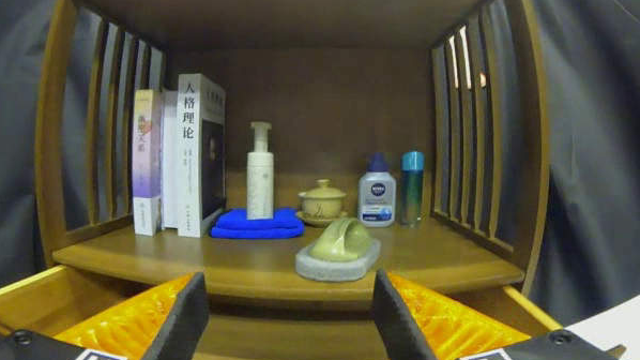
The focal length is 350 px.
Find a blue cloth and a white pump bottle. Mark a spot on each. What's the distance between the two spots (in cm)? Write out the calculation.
Blue cloth: at (233, 226), depth ≈ 48.3 cm
White pump bottle: at (258, 160), depth ≈ 55.2 cm
Difference in the image plane ≈ 11.0 cm
Depth difference = 55.2 - 48.3 = 6.9 cm
Distance = √(difference in the image plane² + depth difference²) = √(11.0² + 6.9²) = 13.0 cm
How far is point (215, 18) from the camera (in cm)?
49.5
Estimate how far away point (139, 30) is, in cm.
51.8
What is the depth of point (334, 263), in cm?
32.1
